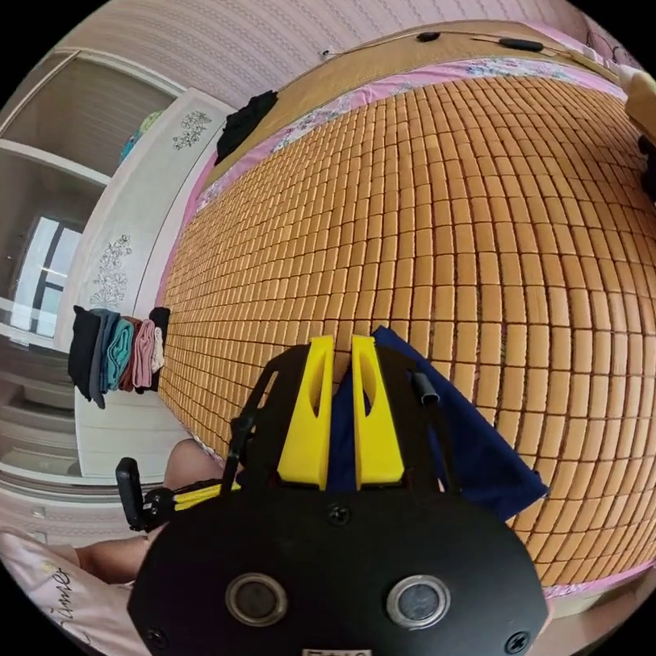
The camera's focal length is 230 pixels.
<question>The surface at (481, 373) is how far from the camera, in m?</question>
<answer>Estimated at 0.145 meters.</answer>
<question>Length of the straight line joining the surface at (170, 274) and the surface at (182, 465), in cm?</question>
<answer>I'd say 69.7 centimeters.</answer>
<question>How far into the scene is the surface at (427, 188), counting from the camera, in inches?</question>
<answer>The camera is 8.1 inches from the surface at (427, 188).</answer>
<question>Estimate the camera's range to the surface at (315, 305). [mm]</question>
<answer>That's 265 millimeters.</answer>
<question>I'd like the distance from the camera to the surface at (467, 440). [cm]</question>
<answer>Depth: 13.4 centimeters.</answer>
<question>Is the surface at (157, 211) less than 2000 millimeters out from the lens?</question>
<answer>Yes</answer>
